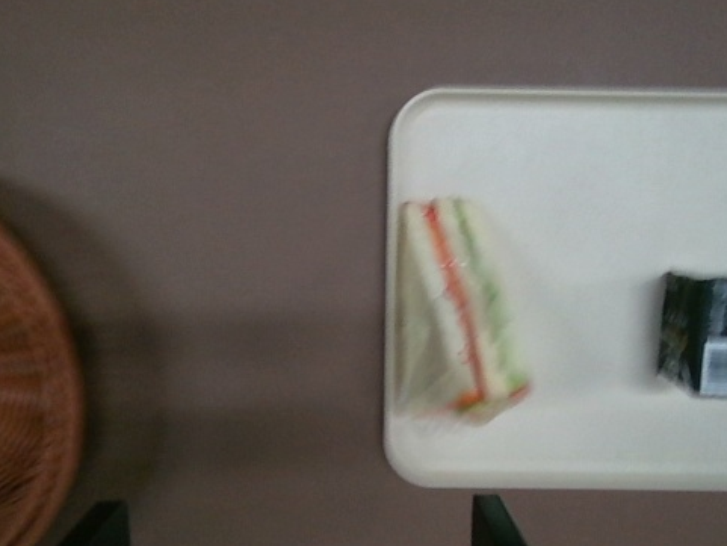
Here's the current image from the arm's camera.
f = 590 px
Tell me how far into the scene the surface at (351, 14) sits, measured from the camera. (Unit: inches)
The camera is 15.3in from the surface at (351, 14).
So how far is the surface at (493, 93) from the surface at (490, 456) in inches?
Looks like 9.7in.
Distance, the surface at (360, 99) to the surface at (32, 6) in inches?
I'd say 8.8in.
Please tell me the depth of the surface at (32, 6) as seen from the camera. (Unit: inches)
15.7in.
